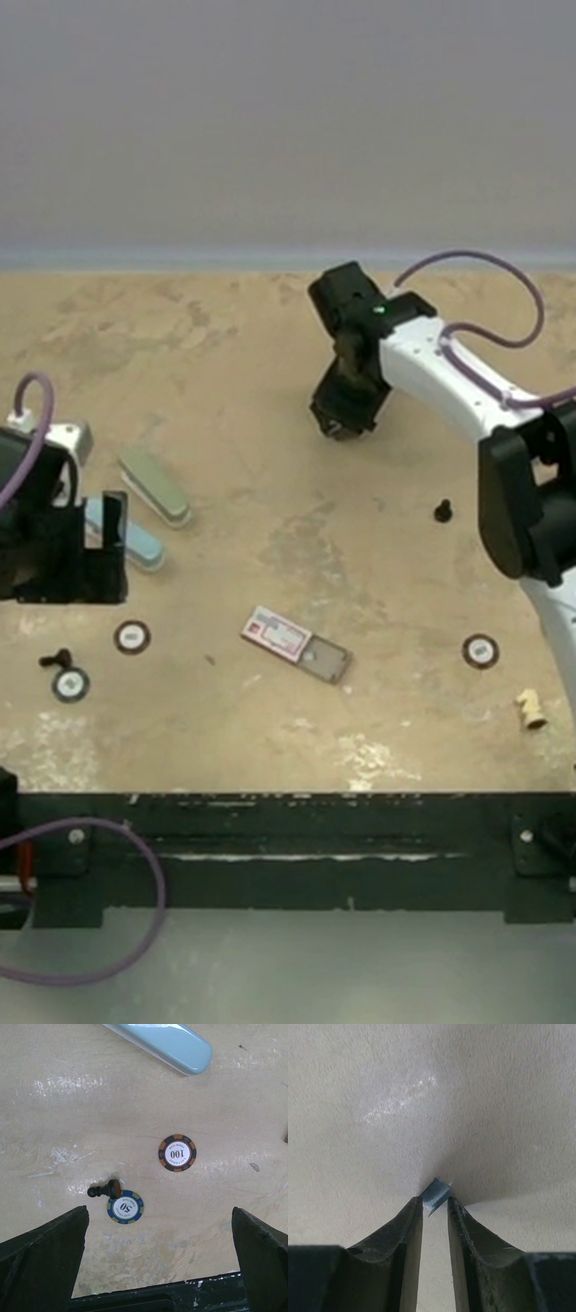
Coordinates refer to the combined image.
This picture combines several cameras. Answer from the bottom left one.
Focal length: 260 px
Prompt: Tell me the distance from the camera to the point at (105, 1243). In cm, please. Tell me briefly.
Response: Looks like 30.0cm.

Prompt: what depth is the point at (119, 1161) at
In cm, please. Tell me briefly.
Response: Close to 27.2cm.

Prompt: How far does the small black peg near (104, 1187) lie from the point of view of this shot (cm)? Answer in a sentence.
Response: The camera is 26.9cm from the small black peg near (104, 1187).

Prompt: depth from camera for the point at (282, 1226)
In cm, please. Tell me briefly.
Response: 30.0cm from the camera.

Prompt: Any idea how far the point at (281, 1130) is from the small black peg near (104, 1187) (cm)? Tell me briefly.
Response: Close to 19.8cm.

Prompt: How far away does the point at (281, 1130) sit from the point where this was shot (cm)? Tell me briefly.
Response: Approximately 26.4cm.

